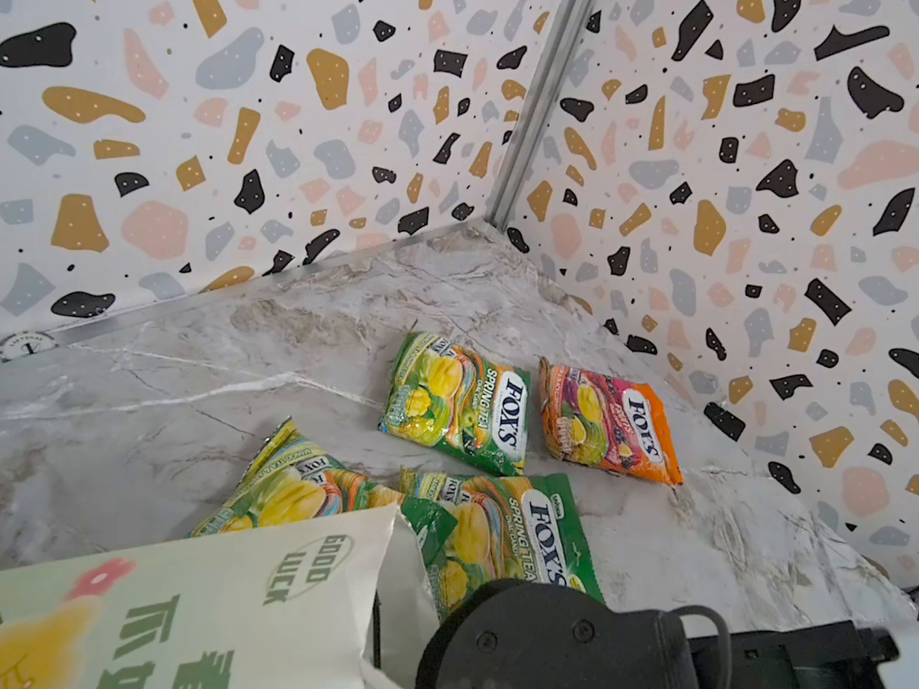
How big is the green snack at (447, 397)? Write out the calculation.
Real size: about 14.1 cm
Edge pixels: (392, 375), (526, 428)
Apparent size = sqrt((526 - 392)^2 + (428 - 375)^2) = 144 px
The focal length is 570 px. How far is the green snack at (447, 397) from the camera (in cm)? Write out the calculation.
Distance = focal length * real size / apparent size = 570 * 14.1 / 144 = 55.8 cm
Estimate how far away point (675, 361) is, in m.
0.803
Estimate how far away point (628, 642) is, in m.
0.150
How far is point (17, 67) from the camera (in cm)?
37.2
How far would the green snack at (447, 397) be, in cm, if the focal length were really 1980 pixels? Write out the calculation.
Distance = focal length * real size / apparent size = 1980 * 14.1 / 144 = 193.9 cm
